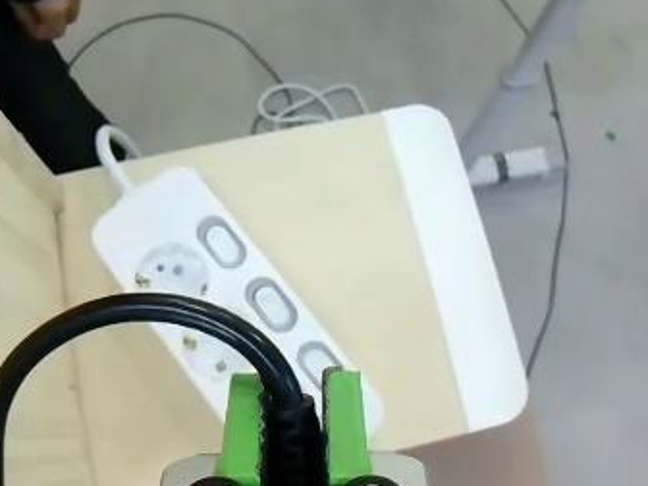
<question>Going by depth from the camera, is the point at (421, 309) the nearer one relative to the point at (506, 51)? (Y/N)</question>
<answer>Y</answer>
<question>Could you check which is nearer to the camera, the white plastic power strip @ (215, 253) or the point at (378, 51)?</question>
<answer>The white plastic power strip @ (215, 253) is in front.</answer>
<question>How much distance lies between the point at (506, 51) and the white plastic power strip @ (215, 253), point to point? [mm]</question>
<answer>Estimated: 1373 mm.</answer>
<question>If you measured from the camera, how much farther would the point at (394, 26) be than the point at (49, 423)? [mm]</question>
<answer>Around 1241 mm, I think.</answer>
<question>The point at (301, 149) or the point at (249, 469): which one is nearer the camera?</question>
<answer>the point at (249, 469)</answer>
<question>Kindly provide the distance between the point at (394, 26) and the point at (378, 51). [mm]</question>
<answer>80 mm or so.</answer>
<question>how far is it the point at (49, 423) to the point at (249, 469)
[mm]</question>
<answer>Roughly 231 mm.</answer>
